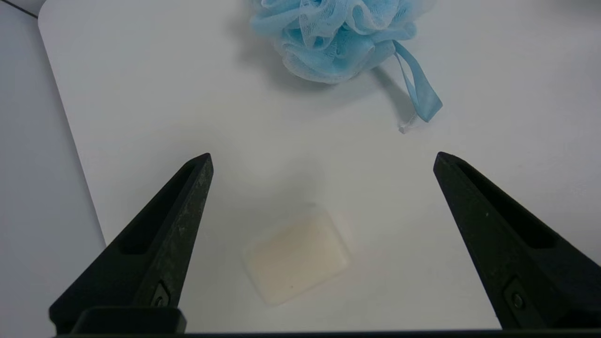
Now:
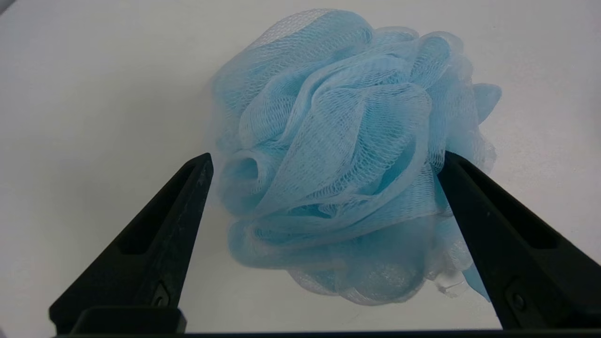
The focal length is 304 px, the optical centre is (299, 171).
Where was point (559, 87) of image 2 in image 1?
out of view
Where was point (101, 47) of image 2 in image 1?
out of view
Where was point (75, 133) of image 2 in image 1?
[164, 13]
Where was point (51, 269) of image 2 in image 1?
[122, 109]
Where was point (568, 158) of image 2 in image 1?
[510, 34]
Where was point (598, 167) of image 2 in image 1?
[533, 41]
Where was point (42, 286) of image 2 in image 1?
[113, 121]
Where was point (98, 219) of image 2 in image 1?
[164, 73]
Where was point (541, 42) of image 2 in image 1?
out of view
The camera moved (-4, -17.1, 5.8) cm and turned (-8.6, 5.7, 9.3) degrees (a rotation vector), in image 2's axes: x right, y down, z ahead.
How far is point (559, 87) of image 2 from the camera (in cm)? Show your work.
In image 1: out of view, so can't triangulate
Estimated depth: about 18.6 cm
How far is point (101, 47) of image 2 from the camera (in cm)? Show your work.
In image 1: out of view, so can't triangulate
Estimated depth: about 23.3 cm
